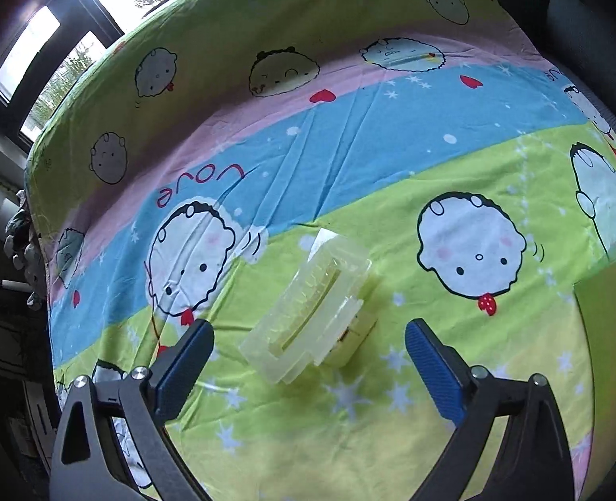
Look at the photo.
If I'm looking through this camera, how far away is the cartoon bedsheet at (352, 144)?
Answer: 17.6 centimetres.
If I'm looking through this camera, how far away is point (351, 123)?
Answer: 18.4 centimetres.
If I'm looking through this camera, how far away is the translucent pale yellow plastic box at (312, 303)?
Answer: 11.8 centimetres.
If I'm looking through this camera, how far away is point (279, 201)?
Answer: 17.3 centimetres.
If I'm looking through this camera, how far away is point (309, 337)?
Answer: 11.2 centimetres.
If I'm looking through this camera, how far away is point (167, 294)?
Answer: 17.5 centimetres.
